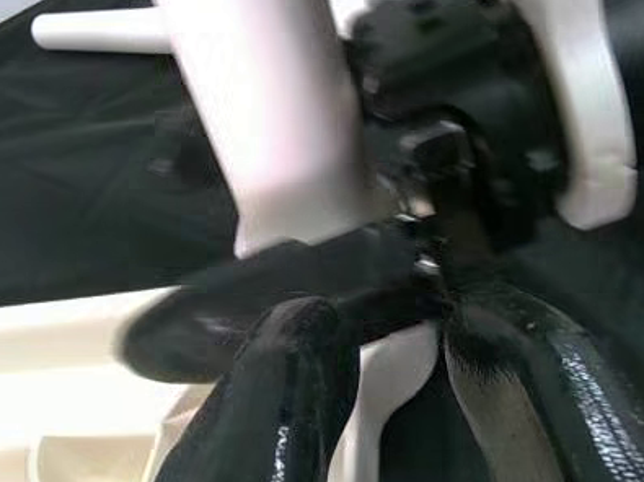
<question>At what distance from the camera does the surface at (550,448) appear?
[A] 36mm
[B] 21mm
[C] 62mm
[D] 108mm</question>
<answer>C</answer>
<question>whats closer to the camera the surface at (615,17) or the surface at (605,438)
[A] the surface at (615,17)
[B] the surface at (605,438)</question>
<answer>B</answer>
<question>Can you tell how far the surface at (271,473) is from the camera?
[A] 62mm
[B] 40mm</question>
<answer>A</answer>
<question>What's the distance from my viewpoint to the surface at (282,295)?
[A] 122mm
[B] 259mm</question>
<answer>A</answer>
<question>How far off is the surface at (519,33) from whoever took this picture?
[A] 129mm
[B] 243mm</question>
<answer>A</answer>
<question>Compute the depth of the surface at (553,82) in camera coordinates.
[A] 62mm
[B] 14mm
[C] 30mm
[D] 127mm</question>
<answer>D</answer>
